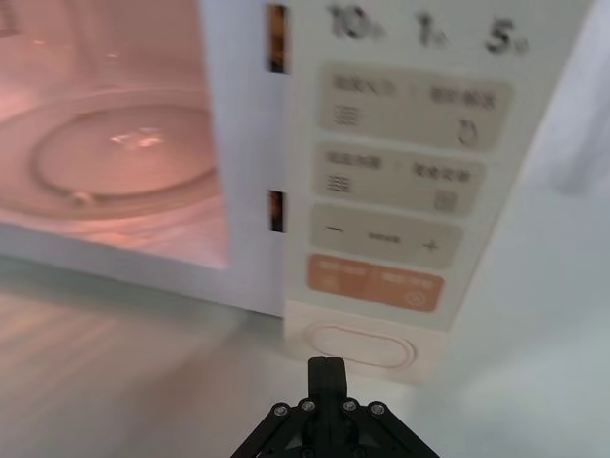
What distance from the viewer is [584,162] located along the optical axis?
44.7 centimetres

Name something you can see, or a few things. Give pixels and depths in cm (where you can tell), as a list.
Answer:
- cream control panel (406, 171)
- button (358, 345): 21.7 cm

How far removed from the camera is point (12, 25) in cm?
36.1

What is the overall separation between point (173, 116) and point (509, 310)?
0.37 metres

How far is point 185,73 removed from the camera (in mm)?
479

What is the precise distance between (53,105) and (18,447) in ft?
1.08

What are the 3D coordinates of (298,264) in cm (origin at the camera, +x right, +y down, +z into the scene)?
(-0.3, 1.7, 19.1)

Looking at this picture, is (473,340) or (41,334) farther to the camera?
(473,340)

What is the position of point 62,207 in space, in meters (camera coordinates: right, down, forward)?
(-0.176, -0.015, 0.282)

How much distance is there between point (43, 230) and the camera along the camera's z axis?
24.9cm

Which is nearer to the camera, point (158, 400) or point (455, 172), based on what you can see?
point (455, 172)

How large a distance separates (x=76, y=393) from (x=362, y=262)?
0.18 meters

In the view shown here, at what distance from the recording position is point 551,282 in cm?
33.0

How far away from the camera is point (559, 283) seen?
329mm

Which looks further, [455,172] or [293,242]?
[293,242]

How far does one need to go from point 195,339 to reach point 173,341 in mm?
14

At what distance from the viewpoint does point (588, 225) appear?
1.330ft

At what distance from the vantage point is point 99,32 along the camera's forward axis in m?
0.43
